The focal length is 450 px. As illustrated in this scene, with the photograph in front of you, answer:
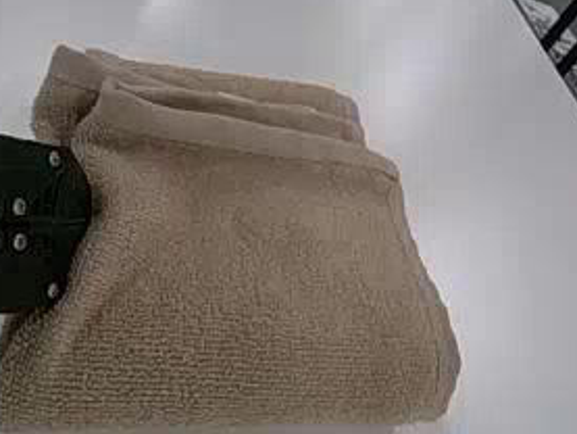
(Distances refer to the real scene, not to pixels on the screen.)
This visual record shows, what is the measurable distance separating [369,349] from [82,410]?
4.34 inches

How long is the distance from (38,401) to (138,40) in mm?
279

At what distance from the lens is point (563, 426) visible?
242 mm

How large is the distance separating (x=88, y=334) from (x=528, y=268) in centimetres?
28.3

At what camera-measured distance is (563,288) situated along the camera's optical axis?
1.032 ft

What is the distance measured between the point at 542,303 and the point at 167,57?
30.8cm

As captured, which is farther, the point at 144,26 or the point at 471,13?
the point at 471,13

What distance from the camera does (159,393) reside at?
0.494 feet

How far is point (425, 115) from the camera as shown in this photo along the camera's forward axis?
15.96 inches

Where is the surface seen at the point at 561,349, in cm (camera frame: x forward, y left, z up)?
(27.7, -15.9, -7.8)

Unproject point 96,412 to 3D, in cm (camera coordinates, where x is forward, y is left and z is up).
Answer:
(14.3, 6.3, -6.4)

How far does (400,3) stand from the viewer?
1.884 feet

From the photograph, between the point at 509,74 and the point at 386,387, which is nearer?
the point at 386,387

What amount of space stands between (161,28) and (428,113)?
23.8cm

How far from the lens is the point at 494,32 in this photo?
61.2 centimetres

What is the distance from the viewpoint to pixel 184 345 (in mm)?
158

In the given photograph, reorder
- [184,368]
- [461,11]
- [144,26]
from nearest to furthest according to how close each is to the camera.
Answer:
[184,368], [144,26], [461,11]

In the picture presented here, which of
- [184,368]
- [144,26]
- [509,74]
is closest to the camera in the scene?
[184,368]

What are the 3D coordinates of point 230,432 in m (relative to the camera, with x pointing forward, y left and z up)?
(0.181, 0.024, -0.088)

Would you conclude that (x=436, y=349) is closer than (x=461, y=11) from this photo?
Yes

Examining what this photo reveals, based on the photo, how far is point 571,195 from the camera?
0.401 meters

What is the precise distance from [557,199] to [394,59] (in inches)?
7.71

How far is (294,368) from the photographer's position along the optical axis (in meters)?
0.171
